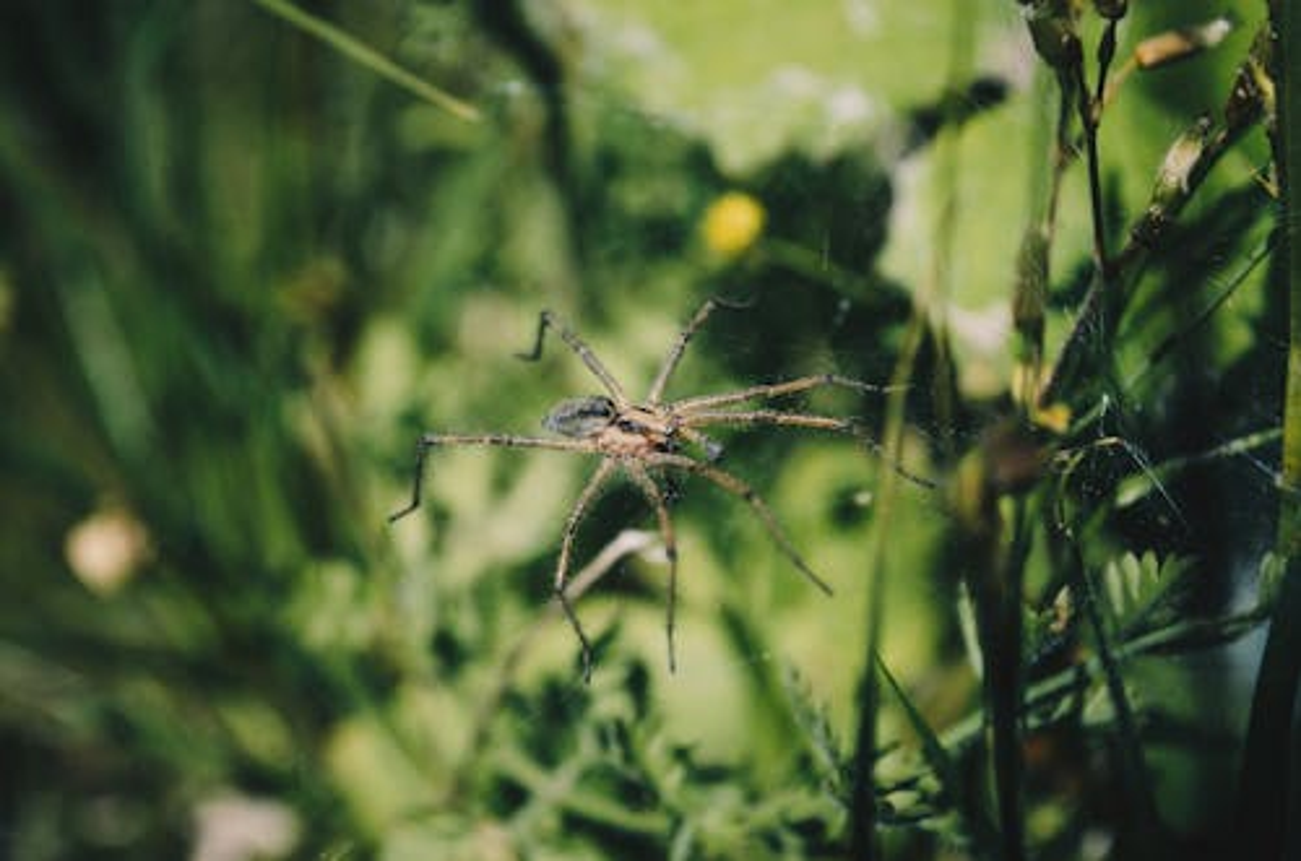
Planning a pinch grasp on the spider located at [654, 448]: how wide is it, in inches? 1.1 in
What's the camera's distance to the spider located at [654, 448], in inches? 4.1 in
